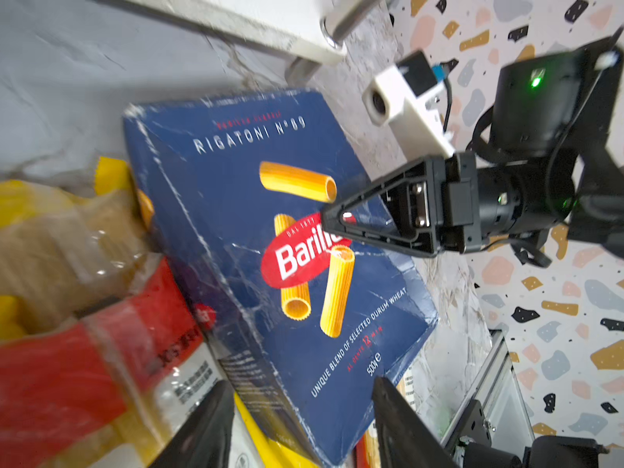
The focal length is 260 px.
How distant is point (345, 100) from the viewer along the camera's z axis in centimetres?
38.2

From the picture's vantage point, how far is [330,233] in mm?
173

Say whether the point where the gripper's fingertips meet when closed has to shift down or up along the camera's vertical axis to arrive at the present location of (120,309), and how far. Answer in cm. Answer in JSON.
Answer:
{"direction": "up", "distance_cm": 2.5}

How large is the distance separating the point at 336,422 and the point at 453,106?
62.0 cm

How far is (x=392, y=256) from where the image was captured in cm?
20.6

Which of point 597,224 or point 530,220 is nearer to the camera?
point 597,224

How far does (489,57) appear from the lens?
0.52 metres

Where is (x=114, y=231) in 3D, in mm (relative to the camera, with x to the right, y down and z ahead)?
(-102, -1, 132)

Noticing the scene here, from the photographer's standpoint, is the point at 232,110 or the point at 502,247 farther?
the point at 502,247

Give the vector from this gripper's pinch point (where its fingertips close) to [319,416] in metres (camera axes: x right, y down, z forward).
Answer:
(0.007, 0.036, 0.045)

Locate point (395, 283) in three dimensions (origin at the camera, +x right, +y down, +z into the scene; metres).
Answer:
(0.063, 0.036, 0.200)

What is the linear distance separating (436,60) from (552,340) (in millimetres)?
576

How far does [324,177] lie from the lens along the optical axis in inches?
7.28

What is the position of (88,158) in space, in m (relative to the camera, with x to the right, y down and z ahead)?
(-0.144, -0.045, 0.167)

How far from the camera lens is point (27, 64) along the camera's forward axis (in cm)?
16.0

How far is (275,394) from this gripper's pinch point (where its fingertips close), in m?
0.05

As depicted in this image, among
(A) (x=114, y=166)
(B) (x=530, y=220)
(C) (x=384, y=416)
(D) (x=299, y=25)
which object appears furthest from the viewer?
(D) (x=299, y=25)

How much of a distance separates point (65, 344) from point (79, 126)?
0.14 m

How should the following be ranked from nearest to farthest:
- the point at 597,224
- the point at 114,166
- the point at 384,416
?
the point at 384,416, the point at 114,166, the point at 597,224

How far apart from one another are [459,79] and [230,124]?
0.58 m

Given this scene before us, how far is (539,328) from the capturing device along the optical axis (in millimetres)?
525

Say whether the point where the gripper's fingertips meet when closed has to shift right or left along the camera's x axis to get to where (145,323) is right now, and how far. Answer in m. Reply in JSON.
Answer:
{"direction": "left", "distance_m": 0.071}

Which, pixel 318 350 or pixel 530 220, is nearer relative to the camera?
pixel 318 350

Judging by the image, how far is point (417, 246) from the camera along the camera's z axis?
0.19 meters

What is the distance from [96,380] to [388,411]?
10.7 cm

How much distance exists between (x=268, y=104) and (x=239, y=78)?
0.12 meters

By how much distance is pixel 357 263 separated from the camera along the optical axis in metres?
0.18
